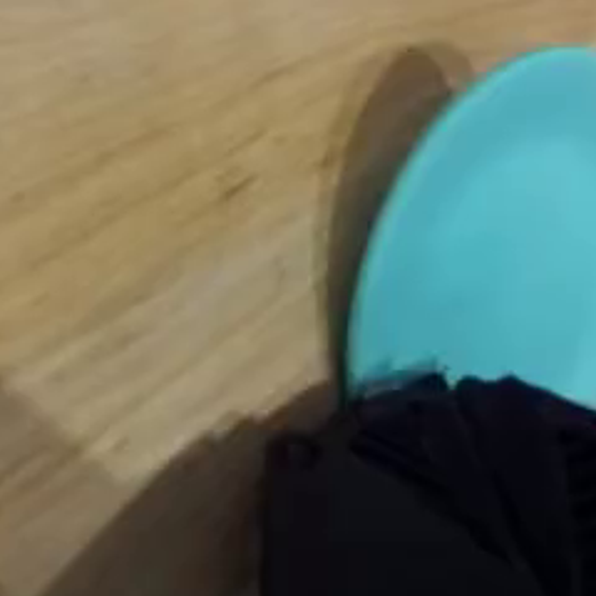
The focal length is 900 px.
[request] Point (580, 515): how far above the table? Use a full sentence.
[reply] Point (580, 515) is 0.06 metres above the table.
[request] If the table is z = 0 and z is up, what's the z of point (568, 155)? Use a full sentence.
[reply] Relative to the table, the height of point (568, 155) is 0.04 metres.
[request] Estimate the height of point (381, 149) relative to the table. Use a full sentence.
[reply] Point (381, 149) is 0.00 metres above the table.
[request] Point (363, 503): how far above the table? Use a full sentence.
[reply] Point (363, 503) is 0.04 metres above the table.
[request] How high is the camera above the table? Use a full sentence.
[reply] The camera is 0.09 metres above the table.
